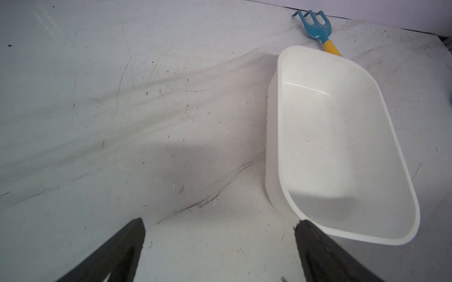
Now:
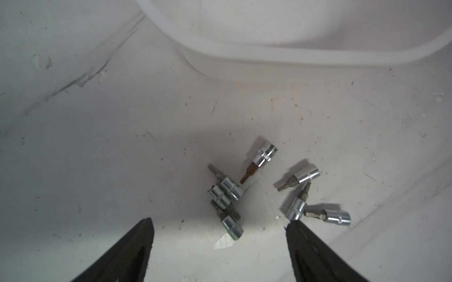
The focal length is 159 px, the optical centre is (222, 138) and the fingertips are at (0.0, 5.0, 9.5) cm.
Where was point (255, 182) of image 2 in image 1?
out of view
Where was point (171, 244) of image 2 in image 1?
out of view
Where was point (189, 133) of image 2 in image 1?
[268, 252]
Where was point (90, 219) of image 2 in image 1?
out of view
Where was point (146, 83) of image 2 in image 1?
[241, 211]
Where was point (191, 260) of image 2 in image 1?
out of view
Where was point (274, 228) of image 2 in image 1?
out of view
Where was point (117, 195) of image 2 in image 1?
out of view
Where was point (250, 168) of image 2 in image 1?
out of view
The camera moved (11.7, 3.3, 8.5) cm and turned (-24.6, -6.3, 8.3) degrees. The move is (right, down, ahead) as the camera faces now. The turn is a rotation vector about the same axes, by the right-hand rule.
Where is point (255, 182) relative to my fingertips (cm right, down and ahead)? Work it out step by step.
Match in image 1: out of view, so can't triangulate
Estimated depth ~ 13.3 cm
Right of the camera ~ 2.8 cm
Down from the camera ~ 3.4 cm
From the fingertips = (right, down, depth) - fingertips = (2.8, 3.4, 13.3) - (0.0, 5.0, 9.5) = (2.8, -1.6, 3.8) cm
Would the fingertips close on that exact spot? no
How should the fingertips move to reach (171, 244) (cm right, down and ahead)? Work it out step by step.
Match in image 1: out of view, so can't triangulate
Estimated depth ~ 13.2 cm
Right of the camera ~ -4.2 cm
Down from the camera ~ 8.2 cm
From the fingertips = (right, down, depth) - fingertips = (-4.2, 8.2, 13.2) - (0.0, 5.0, 9.5) = (-4.2, 3.2, 3.7) cm
Would the fingertips close on that exact spot? no
